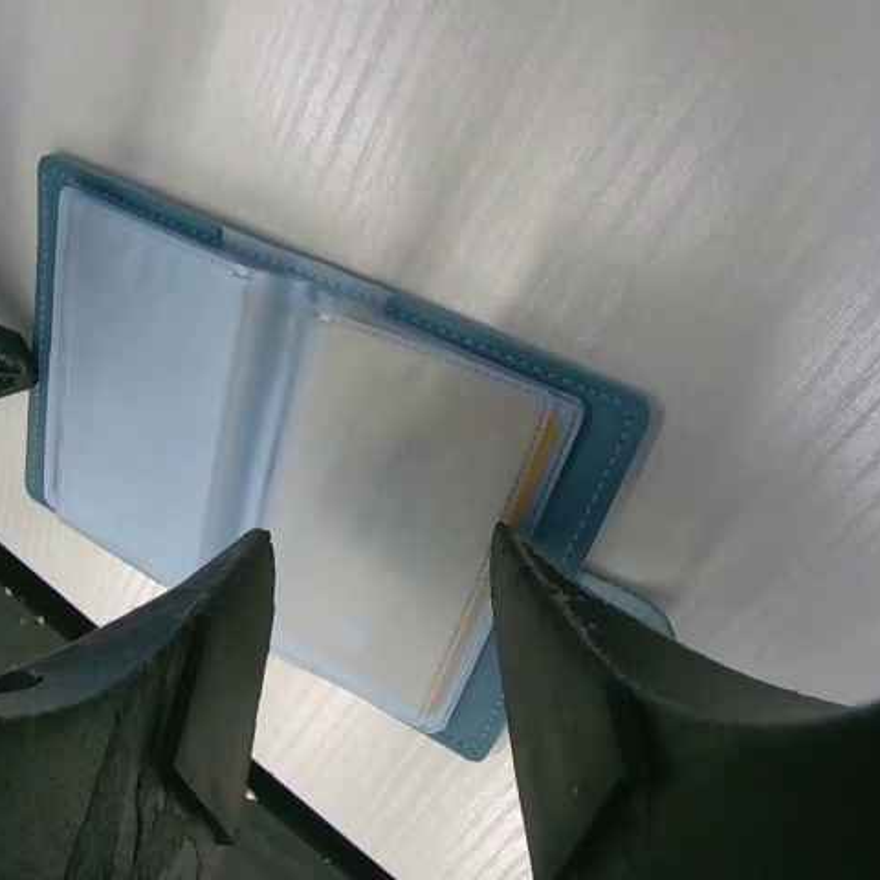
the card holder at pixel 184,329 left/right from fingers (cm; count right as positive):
-4.7
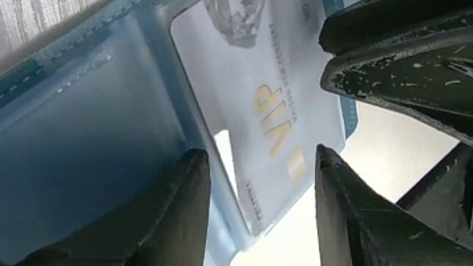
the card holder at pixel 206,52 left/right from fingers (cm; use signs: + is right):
-1.5
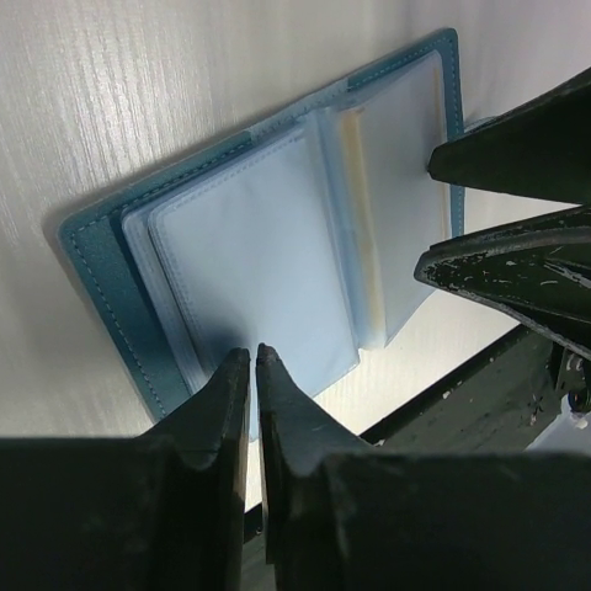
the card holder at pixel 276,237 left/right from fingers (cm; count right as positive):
+0.7
